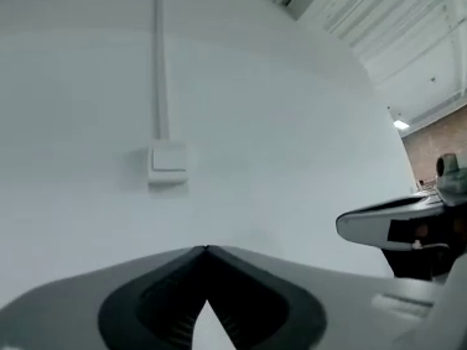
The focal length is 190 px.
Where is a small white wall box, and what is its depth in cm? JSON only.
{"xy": [167, 158], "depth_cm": 36.6}
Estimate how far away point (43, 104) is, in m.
0.341
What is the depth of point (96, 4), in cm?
49.8
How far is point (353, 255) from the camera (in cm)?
54.0
